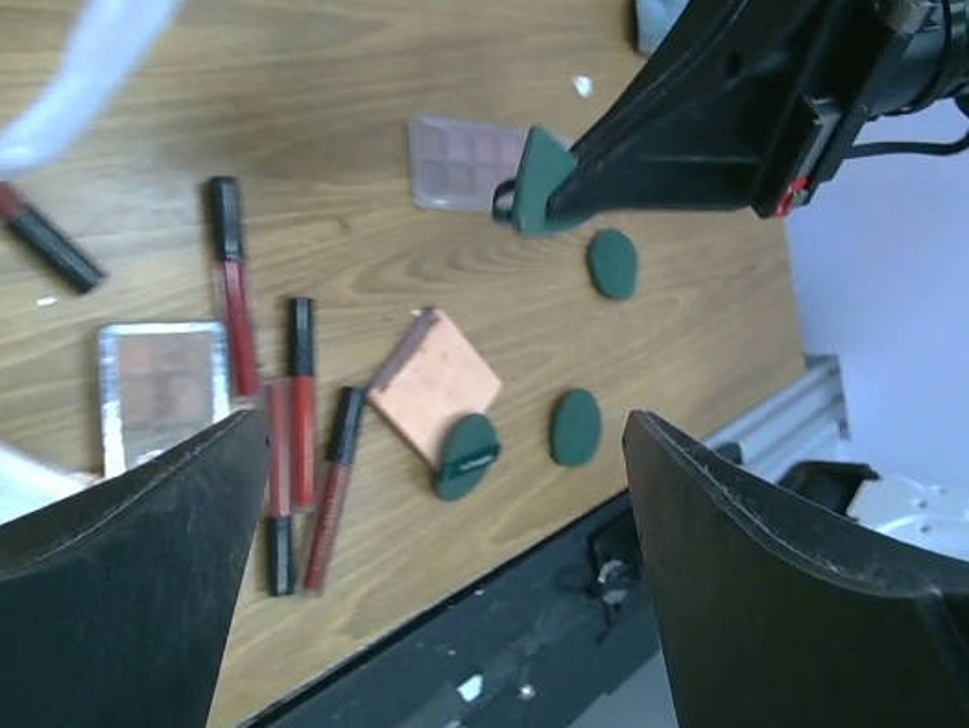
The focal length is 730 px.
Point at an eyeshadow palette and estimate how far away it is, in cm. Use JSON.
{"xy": [161, 370], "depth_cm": 30.9}
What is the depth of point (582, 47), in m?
0.507
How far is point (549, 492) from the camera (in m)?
0.473
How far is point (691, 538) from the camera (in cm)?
10.8
